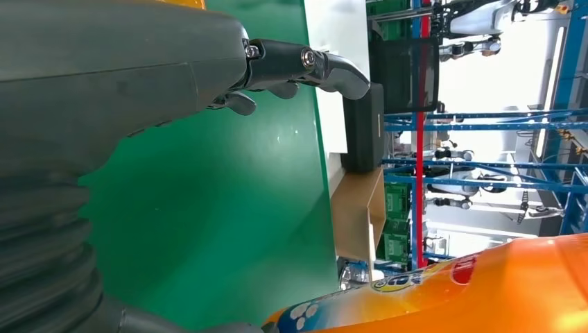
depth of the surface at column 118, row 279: 29.6 cm.
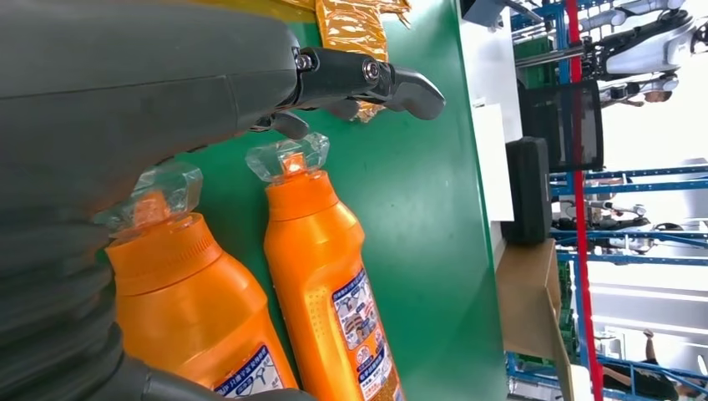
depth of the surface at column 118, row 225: 16.8 cm.
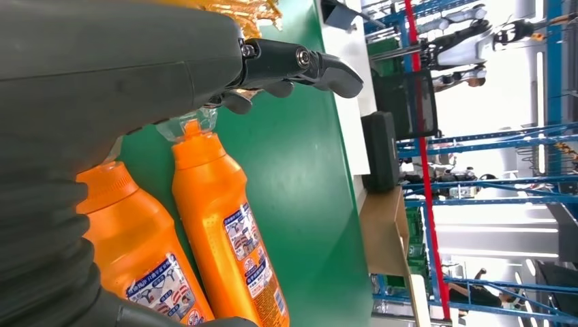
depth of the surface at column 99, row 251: 19.5 cm.
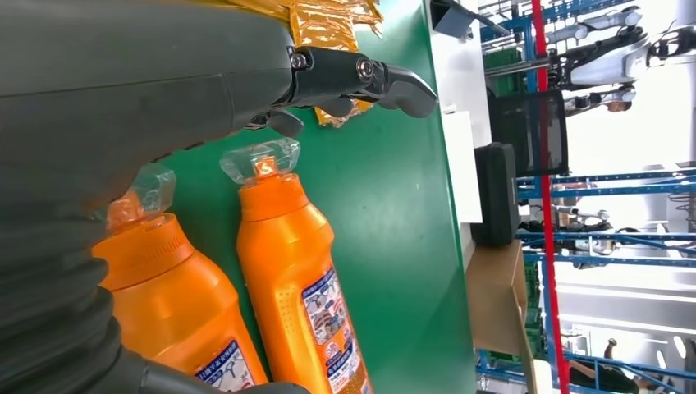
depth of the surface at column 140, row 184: 18.2 cm.
